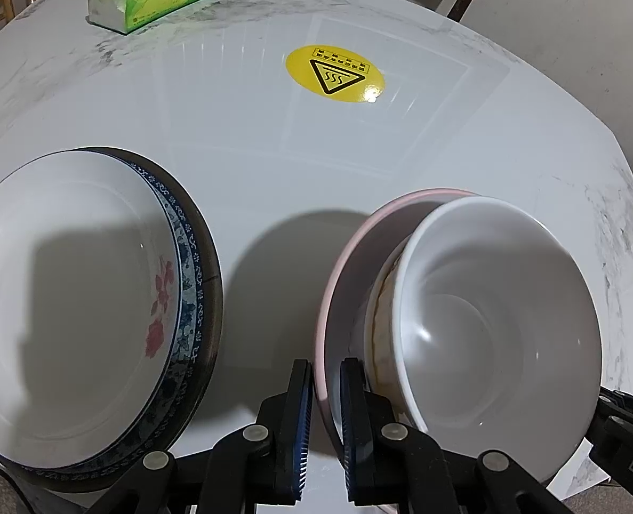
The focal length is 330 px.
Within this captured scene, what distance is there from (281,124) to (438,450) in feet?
0.768

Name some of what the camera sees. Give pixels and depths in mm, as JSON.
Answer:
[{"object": "rose-painted plate", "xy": [61, 295], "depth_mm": 146}, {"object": "yellow hot-surface sticker", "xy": [335, 74], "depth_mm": 280}]

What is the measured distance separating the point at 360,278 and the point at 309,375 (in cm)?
4.9

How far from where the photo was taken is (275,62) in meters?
0.269

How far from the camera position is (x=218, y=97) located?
0.236 m

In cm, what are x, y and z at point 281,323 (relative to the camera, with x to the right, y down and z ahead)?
(-2.0, 3.7, 17.9)

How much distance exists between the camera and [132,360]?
14.5cm

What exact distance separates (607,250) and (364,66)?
37.3 centimetres

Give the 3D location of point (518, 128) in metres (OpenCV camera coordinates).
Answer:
(0.249, -0.168, 0.334)

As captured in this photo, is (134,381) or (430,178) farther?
(430,178)

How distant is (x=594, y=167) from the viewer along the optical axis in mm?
380

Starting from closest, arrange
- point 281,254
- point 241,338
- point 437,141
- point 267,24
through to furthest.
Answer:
point 241,338 → point 281,254 → point 437,141 → point 267,24

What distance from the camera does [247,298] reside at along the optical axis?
0.180 metres

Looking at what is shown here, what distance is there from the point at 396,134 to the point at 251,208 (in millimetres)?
145

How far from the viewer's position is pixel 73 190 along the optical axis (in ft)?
0.498

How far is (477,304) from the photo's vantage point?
155mm

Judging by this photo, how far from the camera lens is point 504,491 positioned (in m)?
0.048

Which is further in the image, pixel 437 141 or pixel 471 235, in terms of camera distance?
pixel 437 141
